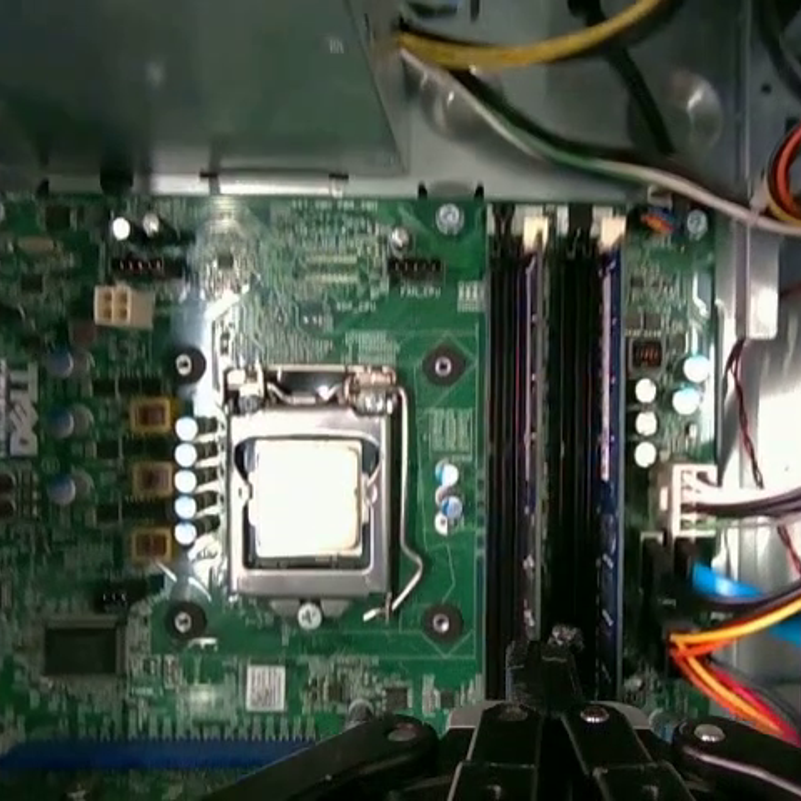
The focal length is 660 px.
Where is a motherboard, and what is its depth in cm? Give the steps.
Location: (226, 421)
Edges: (228, 197), (228, 766)
Apparent size = 766 − 197 = 569 px
True size ≈ 16.4 cm
Distance from the camera = focal length × true size ÷ apparent size = 660 × 16.4 ÷ 569 = 19.0 cm
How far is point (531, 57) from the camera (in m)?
0.17
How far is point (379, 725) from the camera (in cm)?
9.8
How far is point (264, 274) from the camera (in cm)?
19.3
